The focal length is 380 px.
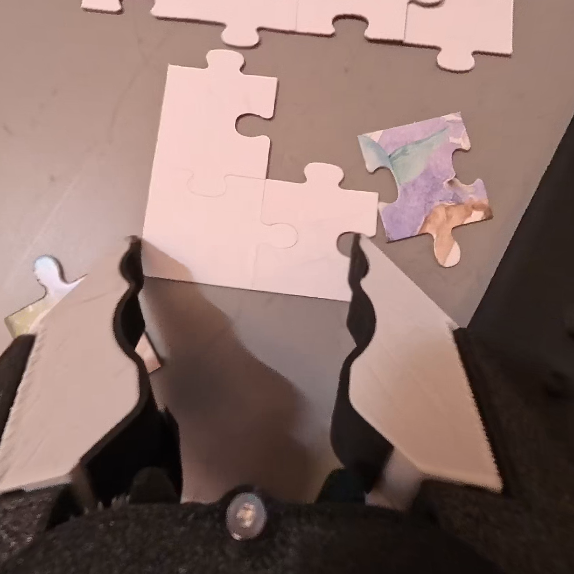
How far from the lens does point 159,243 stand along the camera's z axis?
0.147 meters

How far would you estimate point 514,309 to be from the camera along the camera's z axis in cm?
14.7

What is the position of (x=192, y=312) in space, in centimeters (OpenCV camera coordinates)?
(-3.9, 1.0, 14.6)

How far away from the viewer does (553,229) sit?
151mm

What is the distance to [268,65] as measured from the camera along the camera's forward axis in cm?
15.8

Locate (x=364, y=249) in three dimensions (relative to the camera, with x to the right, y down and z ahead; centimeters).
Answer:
(2.4, -1.3, 12.5)

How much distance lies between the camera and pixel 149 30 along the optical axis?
154 millimetres

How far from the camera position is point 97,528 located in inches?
1.93

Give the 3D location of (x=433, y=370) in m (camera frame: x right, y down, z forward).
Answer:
(0.030, 0.017, 0.083)

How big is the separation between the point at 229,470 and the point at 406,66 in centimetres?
18.2

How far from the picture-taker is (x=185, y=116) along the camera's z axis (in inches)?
5.98

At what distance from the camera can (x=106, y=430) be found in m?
0.065

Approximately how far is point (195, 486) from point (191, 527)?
0.102 metres

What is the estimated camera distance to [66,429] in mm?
64

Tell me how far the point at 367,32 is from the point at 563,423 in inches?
6.59
